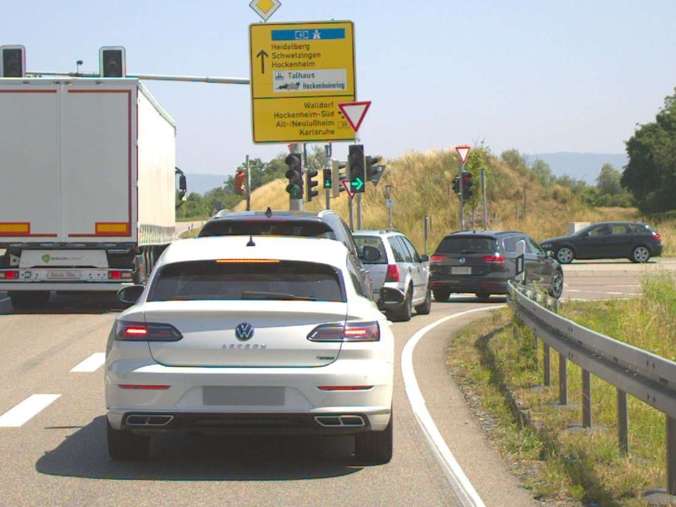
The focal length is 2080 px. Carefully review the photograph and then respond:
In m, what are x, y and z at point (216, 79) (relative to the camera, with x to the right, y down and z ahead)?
(-3.05, -4.33, 52.18)

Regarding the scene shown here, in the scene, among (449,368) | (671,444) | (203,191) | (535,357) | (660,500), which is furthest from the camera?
(203,191)

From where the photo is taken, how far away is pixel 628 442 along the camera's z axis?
14303mm

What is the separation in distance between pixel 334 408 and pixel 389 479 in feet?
1.90

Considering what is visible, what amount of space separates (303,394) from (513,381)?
8.27 meters

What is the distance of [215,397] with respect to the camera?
1204cm

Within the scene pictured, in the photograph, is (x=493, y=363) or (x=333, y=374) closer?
(x=333, y=374)

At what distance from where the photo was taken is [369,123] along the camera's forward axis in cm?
4975

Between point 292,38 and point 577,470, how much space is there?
40.1 meters

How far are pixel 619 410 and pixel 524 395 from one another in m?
2.18

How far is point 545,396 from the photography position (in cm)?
1903

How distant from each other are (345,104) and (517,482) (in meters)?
40.0

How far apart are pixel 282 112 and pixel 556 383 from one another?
106 feet

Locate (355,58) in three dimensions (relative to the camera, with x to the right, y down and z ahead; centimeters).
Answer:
(46, -484, 5217)

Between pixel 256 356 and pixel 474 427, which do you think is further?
pixel 474 427

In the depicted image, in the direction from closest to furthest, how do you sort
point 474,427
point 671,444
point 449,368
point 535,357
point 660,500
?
1. point 660,500
2. point 671,444
3. point 474,427
4. point 449,368
5. point 535,357

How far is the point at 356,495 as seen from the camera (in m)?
11.8

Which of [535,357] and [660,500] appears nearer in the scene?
[660,500]

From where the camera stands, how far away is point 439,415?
54.8 feet

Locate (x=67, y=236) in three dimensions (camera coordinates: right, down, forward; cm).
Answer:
(-458, -29, 3513)

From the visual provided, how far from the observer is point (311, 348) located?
1238 cm

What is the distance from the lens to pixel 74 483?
12.1m

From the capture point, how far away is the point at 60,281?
35095 mm
